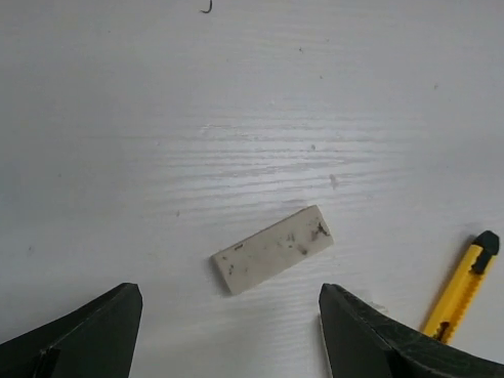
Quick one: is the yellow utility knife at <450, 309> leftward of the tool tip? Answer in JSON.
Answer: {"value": false}
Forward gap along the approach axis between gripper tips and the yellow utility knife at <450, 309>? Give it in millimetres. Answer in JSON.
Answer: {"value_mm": 24}
